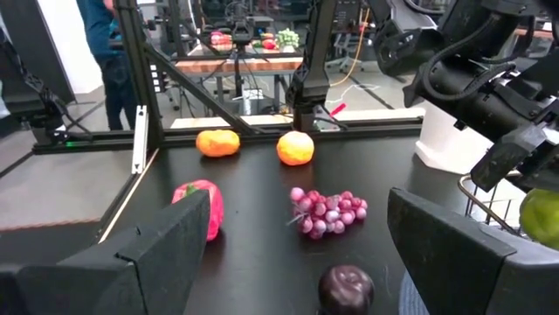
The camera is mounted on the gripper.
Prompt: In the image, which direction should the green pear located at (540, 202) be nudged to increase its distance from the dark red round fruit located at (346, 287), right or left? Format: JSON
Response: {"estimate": "right"}

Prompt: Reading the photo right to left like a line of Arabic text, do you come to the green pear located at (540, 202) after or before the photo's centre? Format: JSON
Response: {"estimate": "before"}

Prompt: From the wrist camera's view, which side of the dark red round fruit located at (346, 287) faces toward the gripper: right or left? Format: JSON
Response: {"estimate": "left"}

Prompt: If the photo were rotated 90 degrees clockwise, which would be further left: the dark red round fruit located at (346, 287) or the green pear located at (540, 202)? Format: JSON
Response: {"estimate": "the dark red round fruit"}

